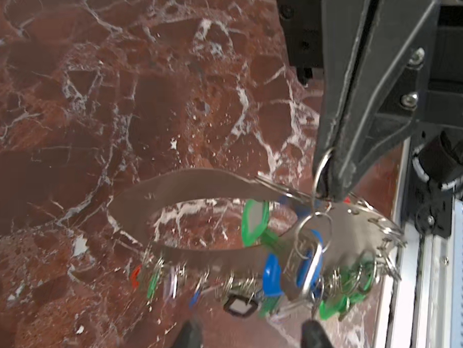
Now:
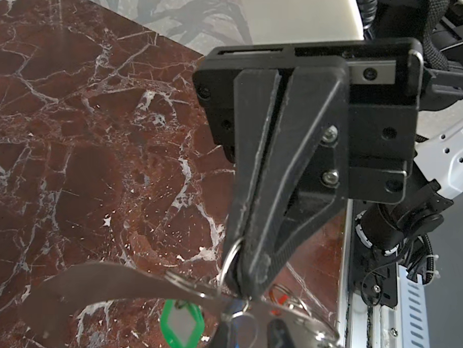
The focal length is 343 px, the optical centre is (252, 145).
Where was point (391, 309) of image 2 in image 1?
[444, 240]
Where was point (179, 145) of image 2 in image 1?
[236, 75]
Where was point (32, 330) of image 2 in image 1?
[119, 232]
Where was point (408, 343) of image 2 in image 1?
[459, 271]
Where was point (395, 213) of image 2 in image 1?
[458, 147]
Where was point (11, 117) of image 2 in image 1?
[82, 45]
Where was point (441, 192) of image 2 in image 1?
out of view
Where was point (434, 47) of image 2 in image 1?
out of view
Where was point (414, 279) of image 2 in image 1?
out of view
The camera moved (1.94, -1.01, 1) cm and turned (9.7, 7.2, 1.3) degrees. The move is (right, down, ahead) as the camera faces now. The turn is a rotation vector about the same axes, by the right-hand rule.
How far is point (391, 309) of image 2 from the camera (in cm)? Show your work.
Match in image 1: (444, 240)
Lens distortion: small, but non-square pixels can throw off triangulation
Estimated depth ≈ 46.4 cm
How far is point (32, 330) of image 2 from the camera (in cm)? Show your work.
Match in image 1: (119, 232)
Lens distortion: small, but non-square pixels can throw off triangulation
Estimated depth ≈ 32.7 cm
